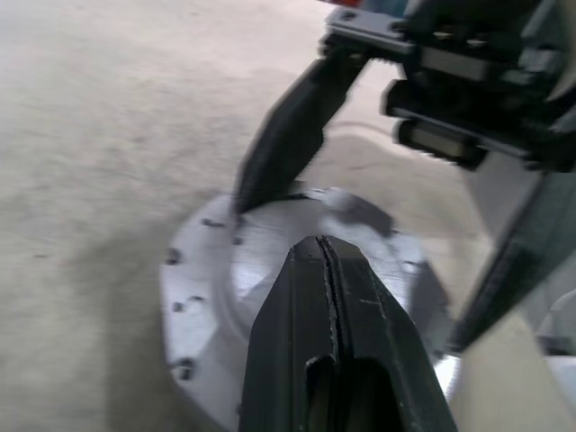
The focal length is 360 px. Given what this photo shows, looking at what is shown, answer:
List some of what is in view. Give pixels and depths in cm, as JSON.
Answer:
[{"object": "lid", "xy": [202, 297], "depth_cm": 10.7}]

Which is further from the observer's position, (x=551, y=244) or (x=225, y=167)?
(x=225, y=167)

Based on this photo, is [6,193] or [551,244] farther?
[6,193]

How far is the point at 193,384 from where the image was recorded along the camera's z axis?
8.9cm

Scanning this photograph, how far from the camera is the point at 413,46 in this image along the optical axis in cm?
11.1

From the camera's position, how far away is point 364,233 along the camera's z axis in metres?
0.123

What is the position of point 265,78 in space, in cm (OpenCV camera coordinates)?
(-1.7, -10.4, 25.9)

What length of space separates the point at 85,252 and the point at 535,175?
15.3cm

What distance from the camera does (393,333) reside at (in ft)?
0.202

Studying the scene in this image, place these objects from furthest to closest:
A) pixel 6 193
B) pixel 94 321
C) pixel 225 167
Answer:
pixel 225 167
pixel 6 193
pixel 94 321

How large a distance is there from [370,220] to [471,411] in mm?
80

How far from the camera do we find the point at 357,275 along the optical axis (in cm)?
7.2

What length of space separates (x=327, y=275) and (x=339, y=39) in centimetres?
9.8

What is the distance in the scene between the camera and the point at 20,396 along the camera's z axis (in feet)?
0.319

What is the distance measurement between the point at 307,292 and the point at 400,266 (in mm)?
55

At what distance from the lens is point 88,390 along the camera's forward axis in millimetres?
102

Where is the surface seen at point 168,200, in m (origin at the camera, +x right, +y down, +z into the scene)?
(-0.054, -0.009, 0.159)

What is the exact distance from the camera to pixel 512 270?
9.4 cm
